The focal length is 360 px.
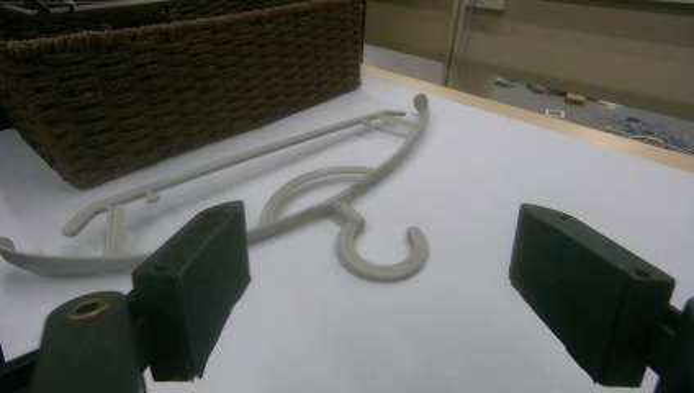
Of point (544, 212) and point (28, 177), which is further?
point (28, 177)

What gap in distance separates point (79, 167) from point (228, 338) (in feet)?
0.740

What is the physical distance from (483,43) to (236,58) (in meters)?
1.338

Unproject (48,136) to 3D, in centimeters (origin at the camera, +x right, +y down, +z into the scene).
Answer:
(-24.5, -4.9, 29.0)

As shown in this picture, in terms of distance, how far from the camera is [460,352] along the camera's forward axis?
0.195 meters

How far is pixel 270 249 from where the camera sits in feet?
0.848

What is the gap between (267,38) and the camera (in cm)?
38.3

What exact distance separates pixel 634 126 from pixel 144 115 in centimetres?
230.2

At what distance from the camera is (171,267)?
0.212 feet

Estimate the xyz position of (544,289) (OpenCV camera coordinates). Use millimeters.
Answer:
(49, 23, 87)

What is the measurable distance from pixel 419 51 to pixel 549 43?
19.59 inches

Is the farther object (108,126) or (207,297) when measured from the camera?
(108,126)

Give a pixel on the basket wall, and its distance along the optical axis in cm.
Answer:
(187, 90), 34.6 cm

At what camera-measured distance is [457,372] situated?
0.610ft

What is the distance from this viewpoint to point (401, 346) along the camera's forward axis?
19.8 cm

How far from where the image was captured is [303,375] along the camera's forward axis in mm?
185

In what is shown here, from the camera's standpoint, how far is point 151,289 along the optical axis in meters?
0.064

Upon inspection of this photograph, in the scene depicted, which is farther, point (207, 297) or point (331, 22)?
point (331, 22)
